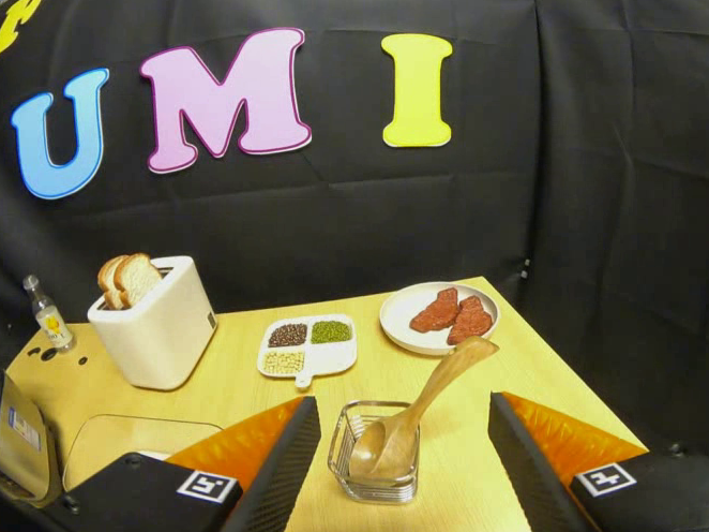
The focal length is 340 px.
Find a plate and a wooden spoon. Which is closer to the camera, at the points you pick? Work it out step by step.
Plate: at (403, 327), depth ≈ 55.4 cm
Wooden spoon: at (440, 381), depth ≈ 25.8 cm
Compare the depths: 25.8 < 55.4
Closer to the camera: wooden spoon
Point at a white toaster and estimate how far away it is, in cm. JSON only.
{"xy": [156, 327], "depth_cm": 37.8}
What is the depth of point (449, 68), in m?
0.715
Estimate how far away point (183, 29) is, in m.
0.472
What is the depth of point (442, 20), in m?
0.666
